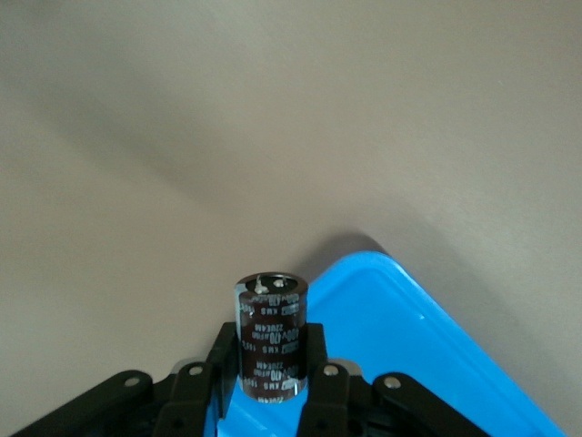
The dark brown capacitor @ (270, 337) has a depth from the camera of 13.6 centimetres.
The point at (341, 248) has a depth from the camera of 32.8 centimetres.
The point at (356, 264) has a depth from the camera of 29.6 centimetres.
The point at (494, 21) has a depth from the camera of 26.8 centimetres.
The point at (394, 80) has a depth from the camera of 28.4 centimetres.
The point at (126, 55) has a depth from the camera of 29.0 centimetres.
